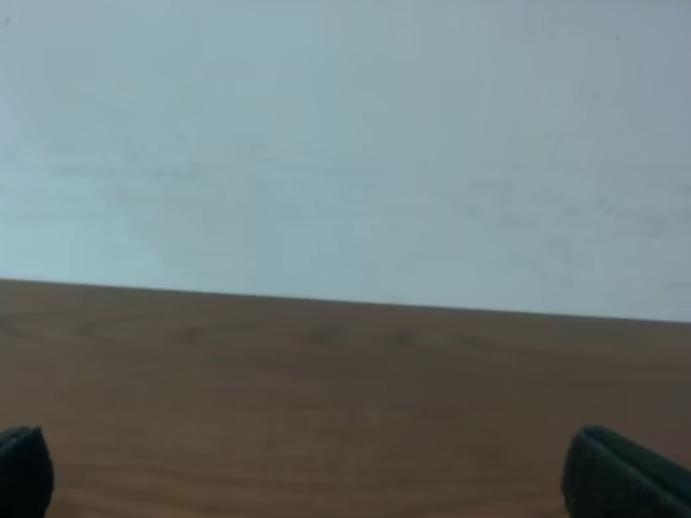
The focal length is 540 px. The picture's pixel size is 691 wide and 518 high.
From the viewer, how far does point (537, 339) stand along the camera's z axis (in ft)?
1.981

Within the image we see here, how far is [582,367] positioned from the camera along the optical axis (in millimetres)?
556

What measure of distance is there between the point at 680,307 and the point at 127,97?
0.684 m

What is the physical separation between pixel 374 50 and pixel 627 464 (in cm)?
53.0

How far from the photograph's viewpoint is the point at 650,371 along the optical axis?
565 millimetres

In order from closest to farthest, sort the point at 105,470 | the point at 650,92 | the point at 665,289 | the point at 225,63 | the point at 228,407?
the point at 105,470 < the point at 228,407 < the point at 225,63 < the point at 650,92 < the point at 665,289

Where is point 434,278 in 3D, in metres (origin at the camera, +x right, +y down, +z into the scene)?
(0.103, 0.023, 0.645)

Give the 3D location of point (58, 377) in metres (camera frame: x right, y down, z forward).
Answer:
(-0.251, 0.104, 0.451)

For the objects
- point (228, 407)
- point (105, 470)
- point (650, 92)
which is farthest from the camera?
point (650, 92)

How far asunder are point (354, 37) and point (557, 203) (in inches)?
11.39

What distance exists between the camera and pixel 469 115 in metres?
0.584

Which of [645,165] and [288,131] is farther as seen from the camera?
[645,165]

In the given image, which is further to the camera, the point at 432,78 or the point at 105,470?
the point at 432,78

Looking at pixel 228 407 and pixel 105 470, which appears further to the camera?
pixel 228 407

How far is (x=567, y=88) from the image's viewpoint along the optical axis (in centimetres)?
58.3

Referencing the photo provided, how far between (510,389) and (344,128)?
308 mm

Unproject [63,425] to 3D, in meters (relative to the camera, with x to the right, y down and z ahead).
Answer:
(-0.218, 0.129, 0.397)

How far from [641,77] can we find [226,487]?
0.566 m

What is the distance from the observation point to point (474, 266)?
0.643 metres

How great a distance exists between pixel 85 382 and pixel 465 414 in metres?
0.329

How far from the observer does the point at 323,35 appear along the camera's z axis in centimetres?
54.4

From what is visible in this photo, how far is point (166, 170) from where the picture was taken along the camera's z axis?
574 mm

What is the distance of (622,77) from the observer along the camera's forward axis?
584mm
